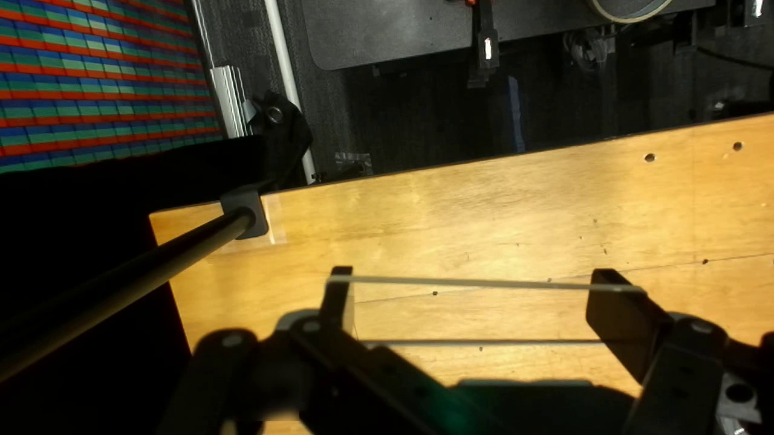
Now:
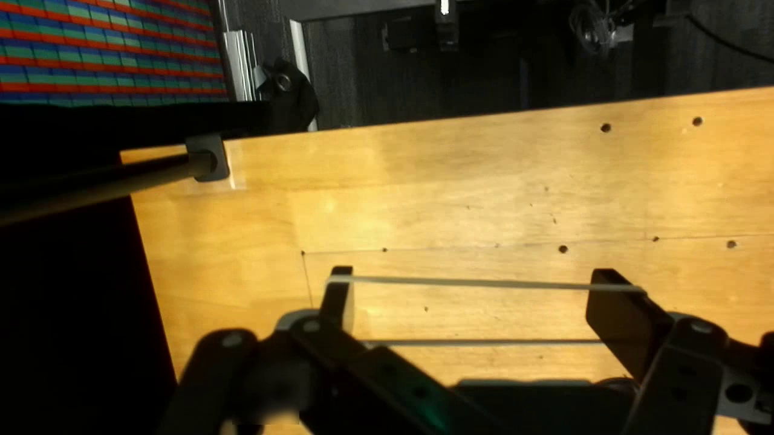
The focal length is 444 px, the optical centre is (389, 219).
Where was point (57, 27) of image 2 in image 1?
[53, 82]
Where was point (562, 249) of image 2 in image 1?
hidden
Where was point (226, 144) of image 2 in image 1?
[263, 198]
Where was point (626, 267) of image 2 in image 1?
[677, 291]
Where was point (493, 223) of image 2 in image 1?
[543, 258]
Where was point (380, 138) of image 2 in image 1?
[424, 182]
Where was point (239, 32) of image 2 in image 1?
[226, 68]
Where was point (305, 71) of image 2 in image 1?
[295, 102]
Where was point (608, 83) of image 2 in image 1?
[595, 94]
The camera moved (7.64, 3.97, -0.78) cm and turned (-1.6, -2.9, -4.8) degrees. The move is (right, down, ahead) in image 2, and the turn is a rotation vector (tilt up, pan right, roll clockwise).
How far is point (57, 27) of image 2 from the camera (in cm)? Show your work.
In image 1: (53, 82)
Lens distortion: small
Corrected for the turn = (53, 82) rotated by (1.6, 2.9, 4.8) degrees = (97, 47)
Shift in x = 97 - 57 = 40 px
Pixels from centre = 97 - 389 = -292 px
Depth = (focal length * move right - pixels from centre * move ahead) / shift = (444 * 7.64 - (-292) * (-0.78)) / 40 = (3392.16 - 227.76) / 40 = 3164.4 / 40 = 79.1 cm
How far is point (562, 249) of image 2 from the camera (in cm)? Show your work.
In image 1: hidden, so can't triangulate
Estimated depth ≈ 48.5 cm
